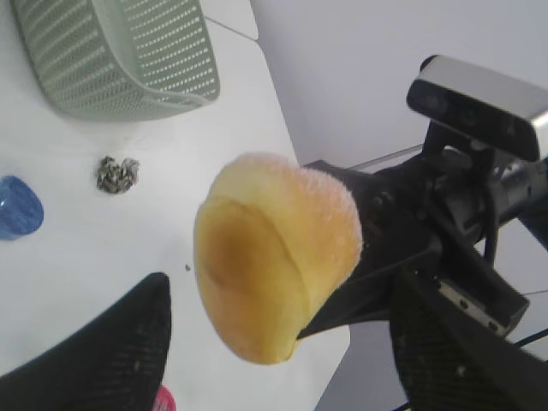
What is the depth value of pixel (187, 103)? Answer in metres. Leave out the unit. 0.376
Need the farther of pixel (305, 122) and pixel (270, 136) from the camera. pixel (305, 122)
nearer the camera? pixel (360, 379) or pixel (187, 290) pixel (187, 290)
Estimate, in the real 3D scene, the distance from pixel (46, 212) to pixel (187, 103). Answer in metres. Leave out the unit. 0.145
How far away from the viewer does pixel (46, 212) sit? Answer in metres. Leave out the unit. 0.324
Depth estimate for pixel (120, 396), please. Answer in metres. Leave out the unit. 0.085
